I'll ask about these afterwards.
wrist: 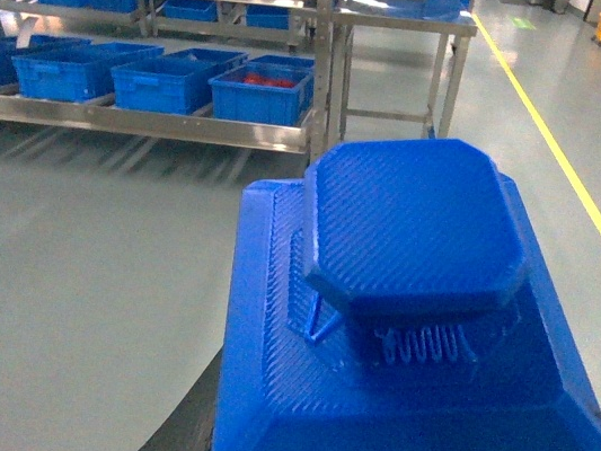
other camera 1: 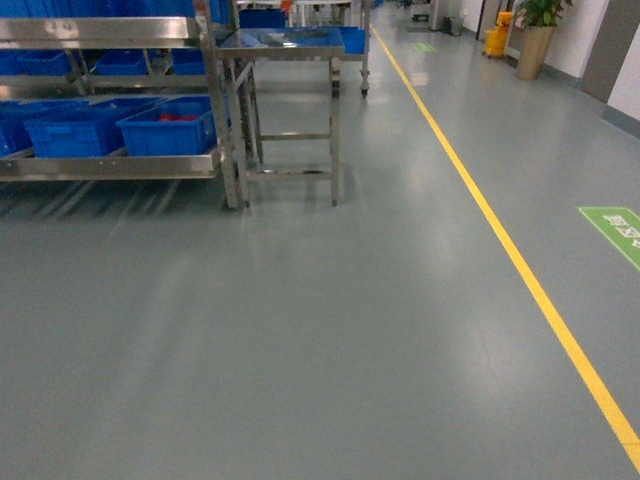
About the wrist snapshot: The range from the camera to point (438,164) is 0.065 m.
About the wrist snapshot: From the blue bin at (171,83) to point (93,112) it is 0.356 m.
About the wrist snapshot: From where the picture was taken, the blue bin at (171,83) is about 1.896 m away.
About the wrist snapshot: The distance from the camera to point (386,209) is 0.061 m.
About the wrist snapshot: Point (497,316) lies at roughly 0.061 m from the camera.
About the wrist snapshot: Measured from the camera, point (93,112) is 1.952 m away.
